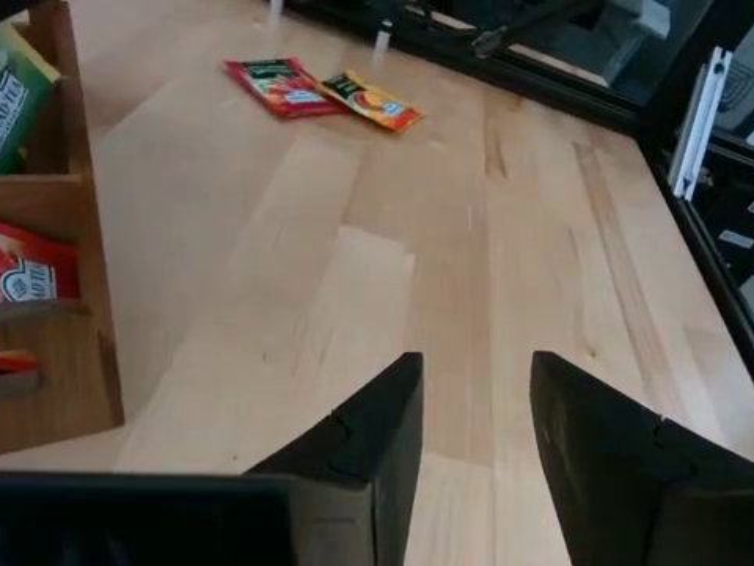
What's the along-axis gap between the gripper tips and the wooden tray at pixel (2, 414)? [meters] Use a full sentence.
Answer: Along where the gripper points, the separation between its tips and the wooden tray at pixel (2, 414) is 0.029 meters.
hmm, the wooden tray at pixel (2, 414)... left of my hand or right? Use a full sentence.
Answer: Horizontally, the wooden tray at pixel (2, 414) is offset from the gripper to the left.
